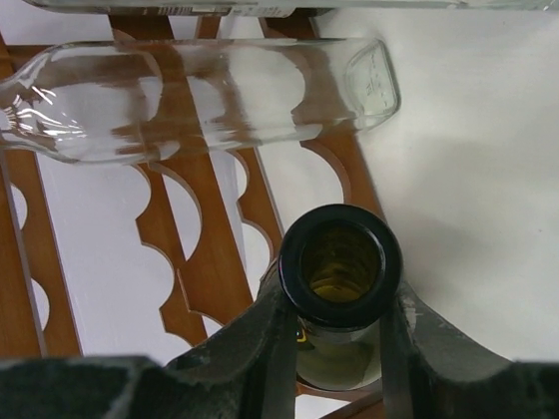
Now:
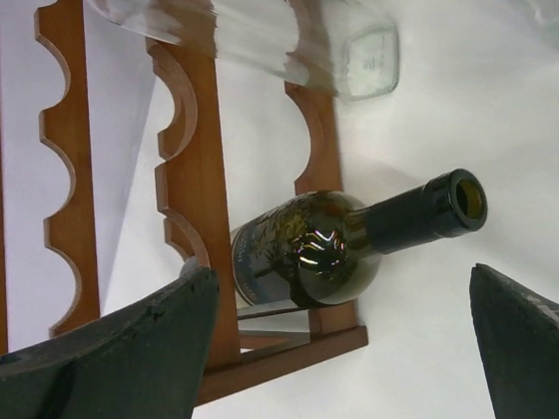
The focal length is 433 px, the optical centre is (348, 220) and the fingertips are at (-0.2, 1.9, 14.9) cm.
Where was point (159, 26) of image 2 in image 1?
[138, 147]
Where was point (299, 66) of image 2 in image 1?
[307, 125]
